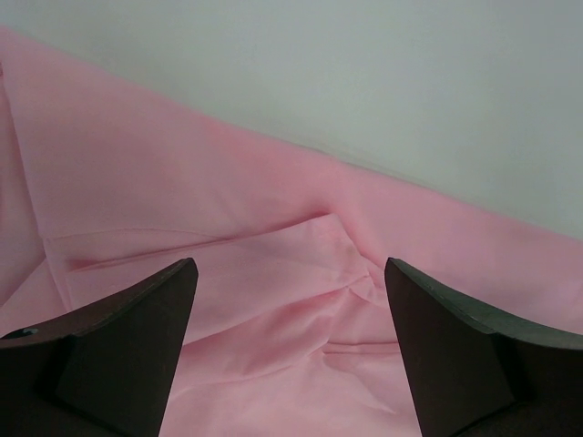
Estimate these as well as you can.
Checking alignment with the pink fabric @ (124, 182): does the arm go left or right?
left
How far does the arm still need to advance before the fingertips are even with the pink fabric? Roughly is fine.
5cm
